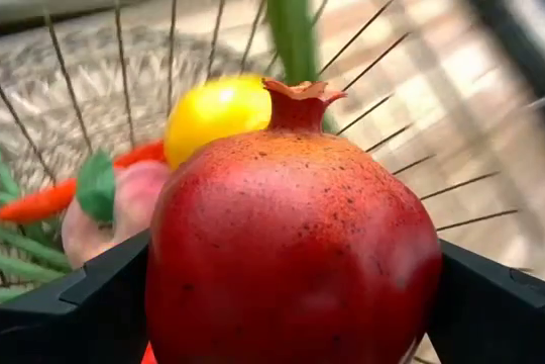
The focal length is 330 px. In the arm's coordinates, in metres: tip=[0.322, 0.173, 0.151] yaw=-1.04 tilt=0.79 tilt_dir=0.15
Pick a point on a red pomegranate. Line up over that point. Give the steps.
Red pomegranate: at (289, 233)
Where the gripper would land: (291, 241)
Gap right in the picture ~ -0.020 m
Gap up in the picture ~ -0.007 m, ignoring height (the point only appears above the landing spot because of the viewpoint)
Picture right, in the arm's axes = (cos(yaw), sin(yaw)) = (cos(-1.04), sin(-1.04)) = (0.506, -0.862)
Picture up, in the arm's axes = (-sin(yaw), cos(yaw)) = (0.862, 0.506)
Move = gap right * picture right + gap up * picture up = -0.020 * (0.506, -0.862) + (-0.007) * (0.862, 0.506) = (-0.016, 0.014) m
New position = tip + move = (0.322, 0.173) + (-0.016, 0.014) = (0.306, 0.187) m
Length of the move = sqrt((-0.016)**2 + 0.014**2) = 0.021 m
Lined up before the move (within 0.02 m)? 0.021 >= 0.02, so no
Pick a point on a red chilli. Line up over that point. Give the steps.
Red chilli: at (42, 200)
Where the gripper would land: (291, 241)
Gap right in the picture ~ -0.107 m
Gap up in the picture ~ 0.042 m
Picture right, in the arm's axes = (cos(yaw), sin(yaw)) = (cos(-1.04), sin(-1.04)) = (0.506, -0.862)
Picture up, in the arm's axes = (-sin(yaw), cos(yaw)) = (0.862, 0.506)
Move = gap right * picture right + gap up * picture up = -0.107 * (0.506, -0.862) + 0.042 * (0.862, 0.506) = (-0.018, 0.113) m
New position = tip + move = (0.322, 0.173) + (-0.018, 0.113) = (0.304, 0.286) m
Length of the move = sqrt((-0.018)**2 + 0.113**2) = 0.114 m
Lined up before the move (within 0.02 m)? 0.114 >= 0.02, so no
